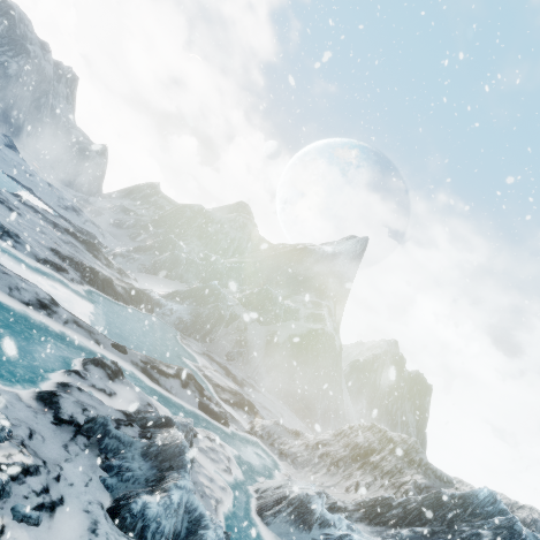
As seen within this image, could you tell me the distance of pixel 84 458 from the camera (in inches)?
311

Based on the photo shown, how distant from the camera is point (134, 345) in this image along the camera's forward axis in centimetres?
2087

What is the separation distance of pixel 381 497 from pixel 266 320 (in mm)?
32420

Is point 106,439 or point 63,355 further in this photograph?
point 63,355

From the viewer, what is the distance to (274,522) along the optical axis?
1117 centimetres

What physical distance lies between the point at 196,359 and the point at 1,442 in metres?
23.3

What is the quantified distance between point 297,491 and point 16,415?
8.43 meters

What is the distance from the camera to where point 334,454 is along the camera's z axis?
20081 millimetres

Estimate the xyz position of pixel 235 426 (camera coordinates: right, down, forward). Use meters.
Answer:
(-1.67, 7.98, 18.91)

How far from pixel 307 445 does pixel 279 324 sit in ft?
89.8

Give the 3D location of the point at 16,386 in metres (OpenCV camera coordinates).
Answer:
(-5.91, 2.76, 9.32)

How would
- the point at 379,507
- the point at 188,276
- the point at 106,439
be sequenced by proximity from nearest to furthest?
the point at 106,439, the point at 379,507, the point at 188,276

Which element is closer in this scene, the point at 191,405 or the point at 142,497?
the point at 142,497

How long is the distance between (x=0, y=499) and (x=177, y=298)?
34893 mm

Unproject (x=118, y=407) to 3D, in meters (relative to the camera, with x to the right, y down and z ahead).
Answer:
(-4.57, 4.20, 11.74)

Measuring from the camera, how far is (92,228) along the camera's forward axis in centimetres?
6815

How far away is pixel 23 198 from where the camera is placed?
1485 inches

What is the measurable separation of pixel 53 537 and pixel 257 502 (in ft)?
25.5

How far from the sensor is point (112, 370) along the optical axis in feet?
43.6

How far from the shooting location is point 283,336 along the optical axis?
149 ft

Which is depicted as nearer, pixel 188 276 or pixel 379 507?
pixel 379 507

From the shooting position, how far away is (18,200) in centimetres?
3544

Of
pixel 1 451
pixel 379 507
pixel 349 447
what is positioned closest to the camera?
pixel 1 451
